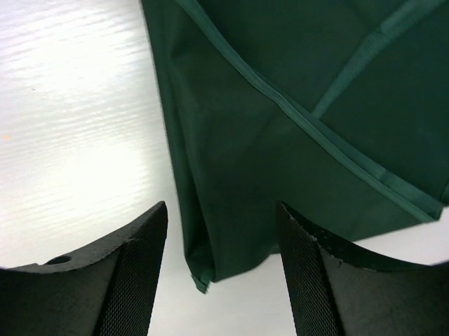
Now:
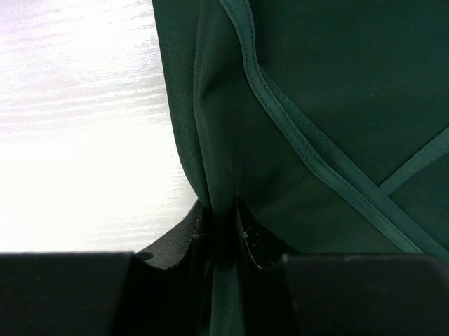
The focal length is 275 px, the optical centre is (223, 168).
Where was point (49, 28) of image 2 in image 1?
[85, 28]
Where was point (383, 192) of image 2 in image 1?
[325, 119]
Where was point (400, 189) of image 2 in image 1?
[336, 116]
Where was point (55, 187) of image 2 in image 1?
[93, 147]
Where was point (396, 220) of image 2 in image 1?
[337, 138]
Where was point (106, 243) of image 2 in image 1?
[136, 187]
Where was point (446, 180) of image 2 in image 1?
[362, 105]
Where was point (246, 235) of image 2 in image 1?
on the gripper
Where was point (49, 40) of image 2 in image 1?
[85, 37]
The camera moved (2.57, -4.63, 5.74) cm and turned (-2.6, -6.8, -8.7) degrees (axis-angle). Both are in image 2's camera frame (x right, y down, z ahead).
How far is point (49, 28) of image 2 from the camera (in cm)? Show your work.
In image 1: (85, 28)
Lens distortion: small
Without the rotation = (85, 28) rotated by (2.6, 6.8, 8.7) degrees = (143, 2)
Disparity in x = 143 − 49 = 94 px
Pixels from centre = 143 − 223 = -80 px
Depth = (focal length × move right − pixels from centre × move ahead) / disparity = (275 × 2.57 − (-80) × 5.74) / 94 = (706.75 − (-459.2)) / 94 = 1165.95 / 94 = 12.4 cm
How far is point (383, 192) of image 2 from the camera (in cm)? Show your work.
In image 1: (325, 119)
Lens distortion: small
Without the rotation = (325, 119) rotated by (2.6, 6.8, 8.7) degrees = (373, 123)
Disparity in y = 123 − 192 = -69 px
Pixels from centre = 123 − 168 = -45 px
Depth = (focal length × move down − pixels from centre × move ahead) / disparity = (275 × (-4.63) − (-45) × 5.74) / (-69) = (-1273.25 − (-258.3)) / (-69) = -1014.95 / (-69) = 14.7 cm
